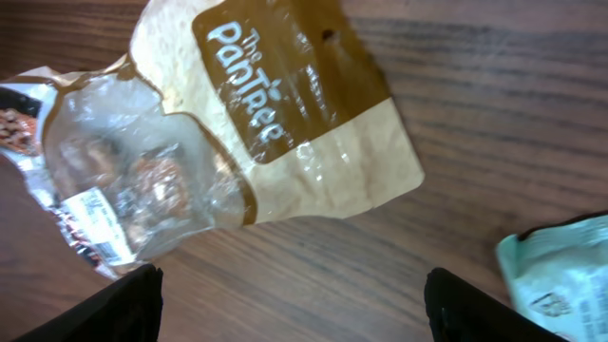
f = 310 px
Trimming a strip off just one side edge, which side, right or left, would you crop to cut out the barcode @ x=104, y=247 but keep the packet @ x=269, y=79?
Left.

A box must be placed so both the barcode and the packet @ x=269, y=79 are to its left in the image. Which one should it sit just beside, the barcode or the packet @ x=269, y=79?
The packet.

